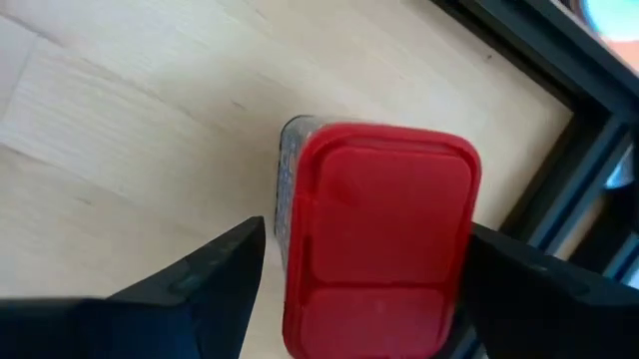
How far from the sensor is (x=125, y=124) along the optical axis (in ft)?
0.452

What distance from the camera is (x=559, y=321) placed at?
2.39 inches

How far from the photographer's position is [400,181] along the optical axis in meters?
0.071

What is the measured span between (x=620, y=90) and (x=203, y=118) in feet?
0.654

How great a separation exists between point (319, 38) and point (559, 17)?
0.107 meters

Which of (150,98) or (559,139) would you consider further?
(559,139)

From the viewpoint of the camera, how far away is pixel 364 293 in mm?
75

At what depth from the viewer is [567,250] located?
180mm

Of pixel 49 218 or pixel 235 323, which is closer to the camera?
pixel 235 323

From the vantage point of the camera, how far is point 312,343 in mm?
75

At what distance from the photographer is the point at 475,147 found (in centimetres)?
16.8

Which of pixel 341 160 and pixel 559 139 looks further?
pixel 559 139

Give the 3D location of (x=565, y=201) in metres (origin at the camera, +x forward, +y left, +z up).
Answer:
(0.167, -0.127, -0.012)

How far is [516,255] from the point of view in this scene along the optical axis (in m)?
0.075

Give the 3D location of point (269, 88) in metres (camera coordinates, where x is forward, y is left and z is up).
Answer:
(0.145, 0.022, 0.041)

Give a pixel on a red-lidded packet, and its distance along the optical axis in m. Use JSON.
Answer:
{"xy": [379, 199], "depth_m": 0.071}

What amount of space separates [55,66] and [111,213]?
64mm

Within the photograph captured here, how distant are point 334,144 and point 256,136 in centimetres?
8.7
